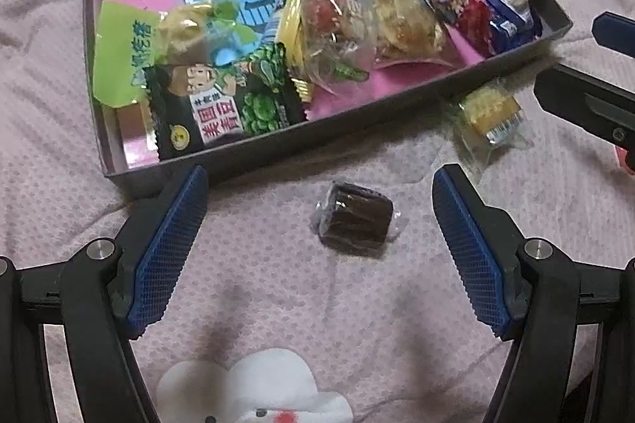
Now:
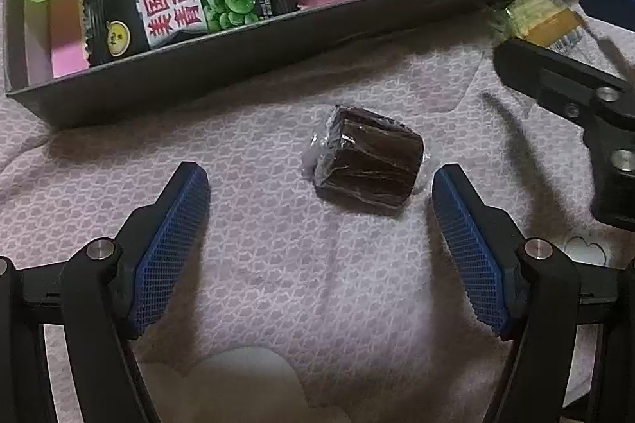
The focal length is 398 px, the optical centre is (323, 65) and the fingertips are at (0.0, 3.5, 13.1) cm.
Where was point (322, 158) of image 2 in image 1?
[324, 217]
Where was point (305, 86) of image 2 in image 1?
[311, 169]
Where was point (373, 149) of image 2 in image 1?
[358, 211]
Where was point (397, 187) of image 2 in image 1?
[376, 236]
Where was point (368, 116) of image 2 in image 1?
[354, 188]
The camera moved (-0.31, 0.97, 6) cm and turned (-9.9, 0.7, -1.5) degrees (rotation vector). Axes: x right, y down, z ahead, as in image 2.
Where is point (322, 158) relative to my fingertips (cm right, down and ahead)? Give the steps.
Match in image 1: (324, 217)
Lens distortion: too large to triangulate
Depth by eye ≈ 12.0 cm
Right of the camera = (x - centre x) * depth / focal length = (322 - 323) * 12.0 / 398 = 0.0 cm
Down from the camera = (y - centre y) * depth / focal length = (158 - 65) * 12.0 / 398 = 2.8 cm
Offset = (right, down, depth) - fingertips = (0.0, 2.8, 12.0) - (0.0, 3.5, 13.1) = (0.0, -0.7, -1.1) cm
If I closed now, would that point be between the fingertips? yes
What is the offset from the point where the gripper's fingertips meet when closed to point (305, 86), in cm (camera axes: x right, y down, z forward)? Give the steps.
Match in image 1: (311, 169)
Lens distortion: too large to triangulate
Depth by eye ≈ 13.9 cm
Right of the camera = (x - centre x) * depth / focal length = (305 - 323) * 13.9 / 398 = -0.6 cm
Down from the camera = (y - centre y) * depth / focal length = (86 - 65) * 13.9 / 398 = 0.7 cm
Offset = (right, down, depth) - fingertips = (-0.6, 0.7, 13.9) - (0.0, 3.5, 13.1) = (-0.6, -2.8, 0.8) cm
If I closed now, would that point be between the fingertips? no
